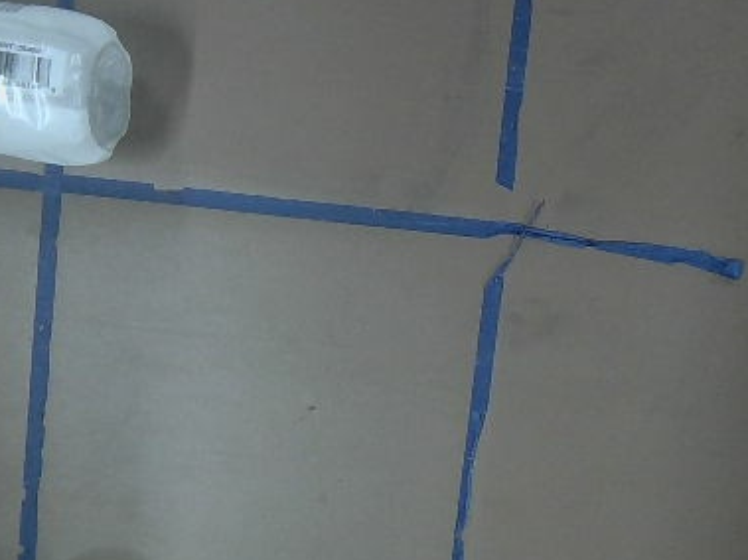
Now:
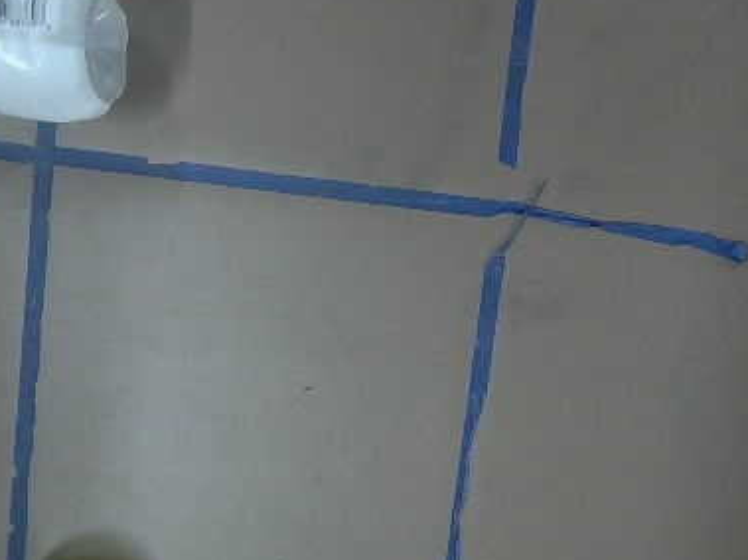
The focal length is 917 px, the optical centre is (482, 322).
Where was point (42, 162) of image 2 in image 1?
[50, 190]
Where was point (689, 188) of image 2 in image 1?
[683, 207]
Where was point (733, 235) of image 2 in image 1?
[726, 253]
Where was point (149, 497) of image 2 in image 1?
[156, 518]
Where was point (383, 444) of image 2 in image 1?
[386, 462]
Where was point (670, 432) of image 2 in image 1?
[668, 447]
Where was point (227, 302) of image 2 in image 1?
[232, 325]
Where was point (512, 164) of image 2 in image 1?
[509, 186]
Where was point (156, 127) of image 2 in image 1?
[162, 154]
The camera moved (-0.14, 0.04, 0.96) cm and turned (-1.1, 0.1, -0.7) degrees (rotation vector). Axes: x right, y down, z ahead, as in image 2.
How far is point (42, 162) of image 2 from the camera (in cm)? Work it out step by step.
In image 1: (50, 190)
Lens distortion: small
Corrected for the turn = (50, 190) rotated by (1.1, -0.1, 0.7) degrees = (48, 167)
Parallax in x = 48 − 42 = 6 px, too small to triangulate
Depth by eye ≈ 48.6 cm
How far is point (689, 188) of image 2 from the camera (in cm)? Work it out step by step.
In image 1: (683, 207)
Lens distortion: small
Corrected for the turn = (683, 207) rotated by (1.1, -0.1, 0.7) degrees = (683, 192)
Parallax in x = 683 − 689 = -6 px, too small to triangulate
Depth by eye ≈ 49.1 cm
